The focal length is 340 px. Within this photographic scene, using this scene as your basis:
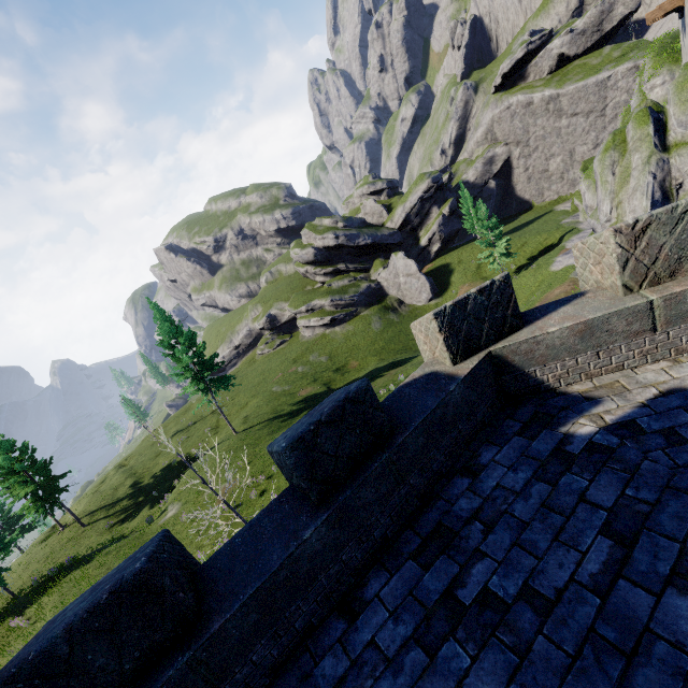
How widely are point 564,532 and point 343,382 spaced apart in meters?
37.0

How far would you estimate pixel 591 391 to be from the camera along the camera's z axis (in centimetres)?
513

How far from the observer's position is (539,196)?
2340 inches

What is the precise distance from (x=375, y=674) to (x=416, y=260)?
6155 centimetres

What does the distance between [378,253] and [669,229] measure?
57290mm

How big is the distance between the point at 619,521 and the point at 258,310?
63.8m

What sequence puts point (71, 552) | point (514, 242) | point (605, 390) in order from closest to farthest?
1. point (605, 390)
2. point (71, 552)
3. point (514, 242)

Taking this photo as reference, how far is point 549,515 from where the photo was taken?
3.85 meters

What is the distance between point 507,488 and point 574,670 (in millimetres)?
1821

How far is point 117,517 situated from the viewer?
34.0 metres

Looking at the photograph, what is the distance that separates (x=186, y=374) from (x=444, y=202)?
48630mm

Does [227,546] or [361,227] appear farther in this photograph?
[361,227]

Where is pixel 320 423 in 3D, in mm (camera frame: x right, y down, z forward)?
(-266, 908, 3953)

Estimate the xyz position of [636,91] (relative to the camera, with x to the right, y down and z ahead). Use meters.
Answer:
(31.03, -26.70, 36.44)

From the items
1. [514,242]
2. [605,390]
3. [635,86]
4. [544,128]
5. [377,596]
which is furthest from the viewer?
[544,128]

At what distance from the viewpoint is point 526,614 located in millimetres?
3203

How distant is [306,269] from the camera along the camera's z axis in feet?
195

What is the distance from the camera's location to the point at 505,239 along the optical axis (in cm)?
3984

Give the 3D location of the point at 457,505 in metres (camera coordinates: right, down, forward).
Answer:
(1.47, 2.09, 4.45)

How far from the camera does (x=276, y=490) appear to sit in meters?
22.6

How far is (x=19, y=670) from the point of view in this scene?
105 inches

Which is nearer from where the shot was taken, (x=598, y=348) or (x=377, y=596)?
(x=377, y=596)

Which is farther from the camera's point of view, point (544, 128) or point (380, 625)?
point (544, 128)
